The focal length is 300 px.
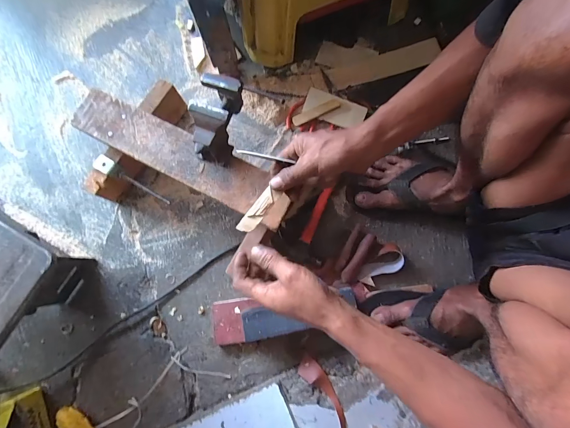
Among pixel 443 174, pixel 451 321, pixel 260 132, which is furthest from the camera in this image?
pixel 260 132

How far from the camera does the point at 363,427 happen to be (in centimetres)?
51.0

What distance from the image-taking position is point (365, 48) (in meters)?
0.644

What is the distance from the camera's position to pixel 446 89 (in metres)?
0.344

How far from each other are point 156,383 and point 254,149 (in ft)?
1.563

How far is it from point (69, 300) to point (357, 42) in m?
0.780

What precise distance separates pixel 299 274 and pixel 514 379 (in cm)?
20.7

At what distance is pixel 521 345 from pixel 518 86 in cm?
22.0

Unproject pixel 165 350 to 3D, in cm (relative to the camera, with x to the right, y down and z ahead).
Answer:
(-22.0, 25.1, 54.7)

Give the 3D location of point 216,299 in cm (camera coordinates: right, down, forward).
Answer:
(-12.9, 16.1, 56.3)

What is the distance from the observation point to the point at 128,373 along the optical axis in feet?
1.764

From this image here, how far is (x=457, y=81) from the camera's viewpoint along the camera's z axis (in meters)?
0.339

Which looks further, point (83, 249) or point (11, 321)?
point (83, 249)

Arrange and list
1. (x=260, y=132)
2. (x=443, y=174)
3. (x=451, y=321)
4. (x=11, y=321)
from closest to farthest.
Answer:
(x=11, y=321) → (x=451, y=321) → (x=443, y=174) → (x=260, y=132)

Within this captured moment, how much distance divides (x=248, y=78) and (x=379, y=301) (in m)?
0.526

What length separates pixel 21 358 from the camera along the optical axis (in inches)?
20.92

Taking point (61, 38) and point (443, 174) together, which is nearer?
point (443, 174)

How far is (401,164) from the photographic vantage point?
58.1 cm

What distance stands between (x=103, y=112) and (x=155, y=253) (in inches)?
10.48

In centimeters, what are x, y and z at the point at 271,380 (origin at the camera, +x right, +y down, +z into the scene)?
(-2.4, 30.1, 53.6)

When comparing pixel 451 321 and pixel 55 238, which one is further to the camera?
pixel 55 238

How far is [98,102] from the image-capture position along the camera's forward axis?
1.685 ft

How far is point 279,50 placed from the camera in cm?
61.6
